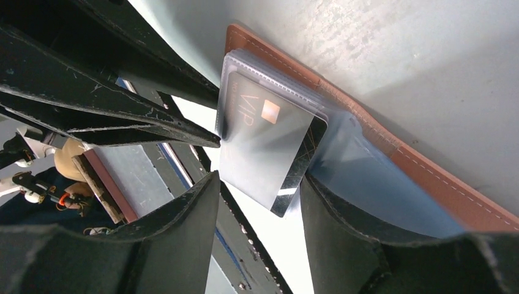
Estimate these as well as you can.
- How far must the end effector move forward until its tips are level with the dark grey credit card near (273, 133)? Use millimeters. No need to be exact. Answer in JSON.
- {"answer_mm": 8}
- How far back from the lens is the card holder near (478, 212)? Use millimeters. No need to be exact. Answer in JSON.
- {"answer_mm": 97}
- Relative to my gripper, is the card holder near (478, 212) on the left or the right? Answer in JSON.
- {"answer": "right"}
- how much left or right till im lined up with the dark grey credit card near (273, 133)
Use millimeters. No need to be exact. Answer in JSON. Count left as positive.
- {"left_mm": -7}
